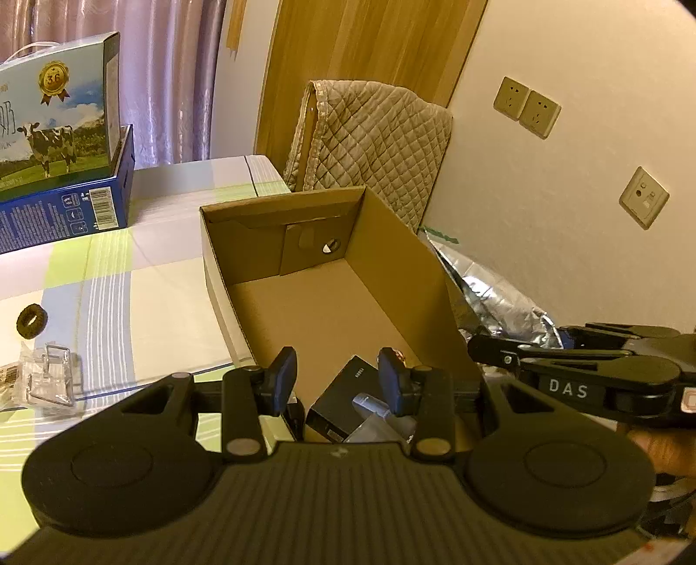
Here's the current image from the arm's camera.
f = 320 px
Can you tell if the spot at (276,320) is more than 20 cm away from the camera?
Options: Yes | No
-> Yes
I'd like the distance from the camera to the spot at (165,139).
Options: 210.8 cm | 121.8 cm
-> 121.8 cm
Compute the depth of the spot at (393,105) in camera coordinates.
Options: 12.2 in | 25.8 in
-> 25.8 in
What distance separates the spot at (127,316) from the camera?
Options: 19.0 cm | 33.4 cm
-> 33.4 cm
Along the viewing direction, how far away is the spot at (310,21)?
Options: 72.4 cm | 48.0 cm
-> 48.0 cm
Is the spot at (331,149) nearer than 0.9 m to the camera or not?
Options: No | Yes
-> Yes
